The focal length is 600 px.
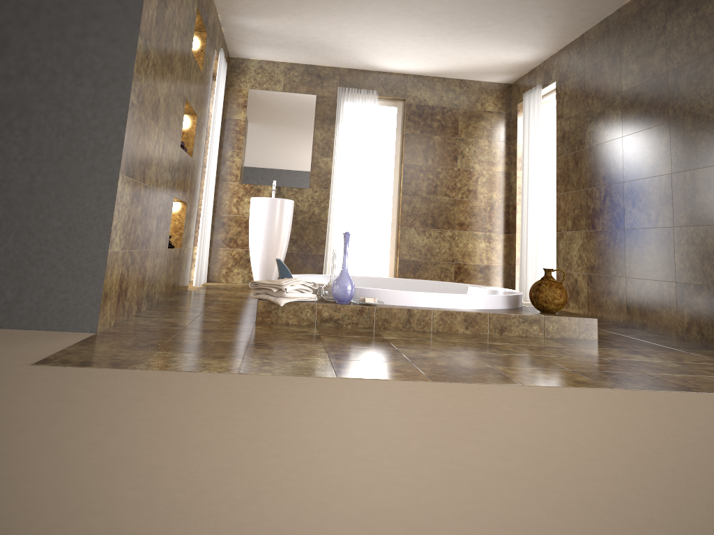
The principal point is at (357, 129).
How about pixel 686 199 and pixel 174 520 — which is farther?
pixel 686 199

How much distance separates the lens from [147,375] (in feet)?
6.34

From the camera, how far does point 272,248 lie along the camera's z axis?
6141 mm

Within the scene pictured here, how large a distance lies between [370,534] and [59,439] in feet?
2.43

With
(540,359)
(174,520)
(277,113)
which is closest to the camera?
(174,520)

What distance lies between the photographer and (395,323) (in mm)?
3430

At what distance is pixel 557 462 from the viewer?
4.40 feet

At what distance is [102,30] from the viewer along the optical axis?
292cm

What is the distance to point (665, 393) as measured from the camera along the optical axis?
7.08 ft

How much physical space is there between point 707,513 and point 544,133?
5961 mm

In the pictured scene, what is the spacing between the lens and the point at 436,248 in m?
6.76

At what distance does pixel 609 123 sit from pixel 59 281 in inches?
162

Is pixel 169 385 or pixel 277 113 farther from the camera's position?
pixel 277 113

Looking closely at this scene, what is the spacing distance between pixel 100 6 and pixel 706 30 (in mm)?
3594

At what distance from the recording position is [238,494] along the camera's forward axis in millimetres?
1066

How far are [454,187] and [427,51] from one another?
1.66m

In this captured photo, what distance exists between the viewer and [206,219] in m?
5.60

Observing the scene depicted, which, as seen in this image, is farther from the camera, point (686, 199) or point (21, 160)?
point (686, 199)

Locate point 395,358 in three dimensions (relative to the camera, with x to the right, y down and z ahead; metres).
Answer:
(0.16, 0.96, 2.51)

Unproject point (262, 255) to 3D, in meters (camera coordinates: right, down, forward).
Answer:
(-0.96, 1.29, 6.13)

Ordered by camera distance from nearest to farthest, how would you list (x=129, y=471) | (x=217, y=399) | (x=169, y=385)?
(x=129, y=471), (x=217, y=399), (x=169, y=385)

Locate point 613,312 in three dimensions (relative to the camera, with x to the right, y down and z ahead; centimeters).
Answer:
(197, 141, 462)

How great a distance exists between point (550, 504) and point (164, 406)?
3.24 feet
